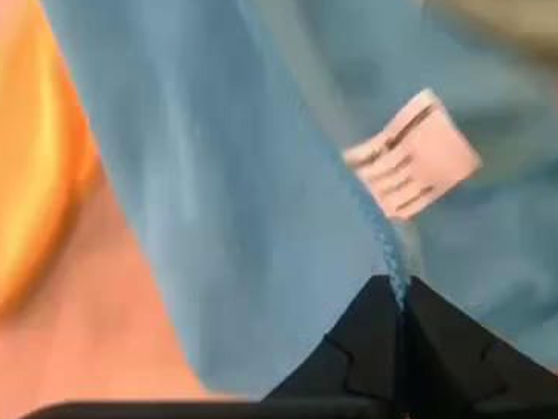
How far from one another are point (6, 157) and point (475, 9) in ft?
0.936

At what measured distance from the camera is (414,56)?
25.6 centimetres

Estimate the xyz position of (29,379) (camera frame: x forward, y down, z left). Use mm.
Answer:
(295, 95, 136)

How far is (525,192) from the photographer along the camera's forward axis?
232 mm

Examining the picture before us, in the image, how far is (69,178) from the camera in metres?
0.322

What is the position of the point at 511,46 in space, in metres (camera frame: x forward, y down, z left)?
(0.255, -0.089, -0.126)

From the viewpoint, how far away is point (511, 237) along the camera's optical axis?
8.97 inches

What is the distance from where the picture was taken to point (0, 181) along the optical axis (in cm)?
32.1

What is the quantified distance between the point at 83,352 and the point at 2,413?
0.054 metres

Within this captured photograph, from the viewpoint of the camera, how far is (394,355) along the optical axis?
7.0 centimetres

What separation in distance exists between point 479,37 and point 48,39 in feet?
0.876

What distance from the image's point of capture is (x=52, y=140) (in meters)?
0.323

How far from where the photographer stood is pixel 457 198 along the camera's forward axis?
0.243 meters

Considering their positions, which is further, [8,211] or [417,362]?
[8,211]

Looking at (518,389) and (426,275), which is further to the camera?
(426,275)

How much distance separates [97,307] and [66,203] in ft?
0.224

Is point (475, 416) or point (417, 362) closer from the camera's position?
point (475, 416)
